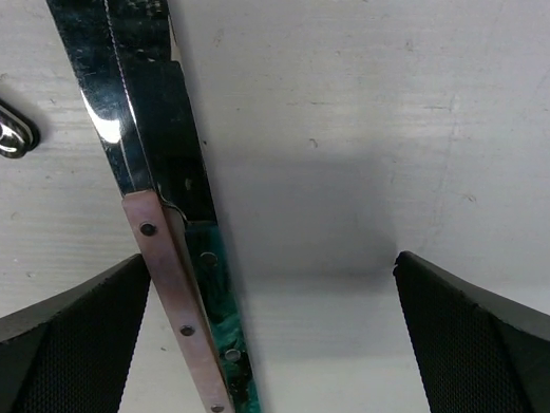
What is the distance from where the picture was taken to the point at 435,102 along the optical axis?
4.97 inches

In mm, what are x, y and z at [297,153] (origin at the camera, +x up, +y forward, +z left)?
(17, 133, -7)

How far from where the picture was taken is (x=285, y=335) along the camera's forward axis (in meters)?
0.169

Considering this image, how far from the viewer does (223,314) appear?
15.6 cm

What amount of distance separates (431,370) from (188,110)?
0.103m

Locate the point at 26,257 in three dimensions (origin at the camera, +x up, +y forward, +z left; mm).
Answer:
(-18, 150, 90)

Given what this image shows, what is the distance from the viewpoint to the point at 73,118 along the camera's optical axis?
0.127m

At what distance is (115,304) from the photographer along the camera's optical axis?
0.119 meters

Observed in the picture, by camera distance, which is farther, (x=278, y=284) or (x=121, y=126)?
(x=278, y=284)

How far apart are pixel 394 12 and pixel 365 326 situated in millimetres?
116

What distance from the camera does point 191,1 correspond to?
113mm

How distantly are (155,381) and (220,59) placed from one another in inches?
5.45

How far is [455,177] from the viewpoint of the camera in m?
0.138

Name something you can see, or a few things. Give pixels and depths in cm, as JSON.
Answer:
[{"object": "white table", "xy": [428, 72], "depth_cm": 12.2}, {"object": "teal-handled steel knife", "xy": [217, 341], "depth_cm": 16.1}, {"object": "pink-handled steel knife", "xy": [169, 304], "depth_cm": 14.9}]

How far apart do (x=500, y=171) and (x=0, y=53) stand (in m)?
0.158

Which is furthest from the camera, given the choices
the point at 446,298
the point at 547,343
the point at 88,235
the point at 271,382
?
the point at 271,382

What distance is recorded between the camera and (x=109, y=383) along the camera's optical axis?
11.5 centimetres

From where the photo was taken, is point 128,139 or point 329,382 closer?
point 128,139
